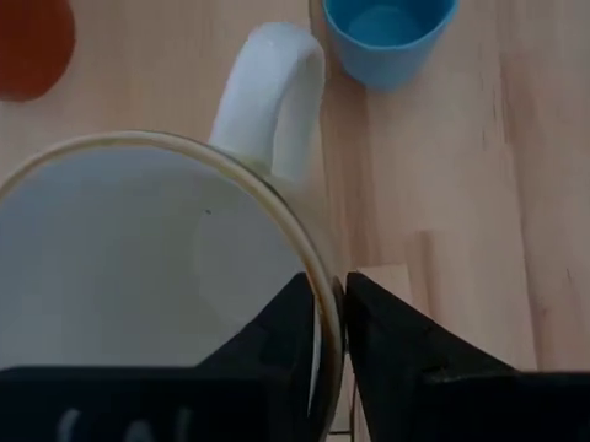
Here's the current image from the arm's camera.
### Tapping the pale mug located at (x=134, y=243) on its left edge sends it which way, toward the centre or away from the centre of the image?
Toward the centre

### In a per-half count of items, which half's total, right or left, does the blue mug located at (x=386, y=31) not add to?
Left

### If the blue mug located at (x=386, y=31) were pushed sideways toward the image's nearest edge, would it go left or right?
Right

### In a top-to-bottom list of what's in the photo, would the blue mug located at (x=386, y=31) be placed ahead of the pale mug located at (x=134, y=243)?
Yes

